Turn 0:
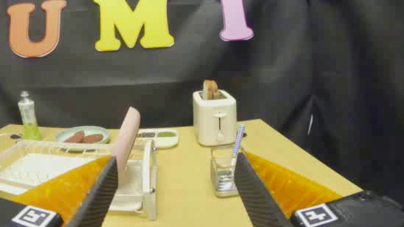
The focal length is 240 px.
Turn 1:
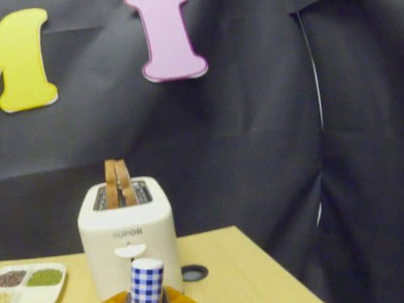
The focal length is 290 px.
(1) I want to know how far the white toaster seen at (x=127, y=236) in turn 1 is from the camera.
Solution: Approx. 0.323 m
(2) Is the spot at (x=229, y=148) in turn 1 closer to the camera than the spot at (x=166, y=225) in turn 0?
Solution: Nope
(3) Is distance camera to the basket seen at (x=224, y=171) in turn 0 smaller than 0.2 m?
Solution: Nope
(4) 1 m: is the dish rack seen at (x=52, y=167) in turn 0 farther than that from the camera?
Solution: Nope
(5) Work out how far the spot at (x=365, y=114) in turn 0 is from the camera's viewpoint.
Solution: Approx. 0.792 m
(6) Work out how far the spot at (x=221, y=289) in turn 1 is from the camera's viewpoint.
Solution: Approx. 0.436 m
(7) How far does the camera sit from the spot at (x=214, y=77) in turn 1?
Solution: Approx. 0.725 m
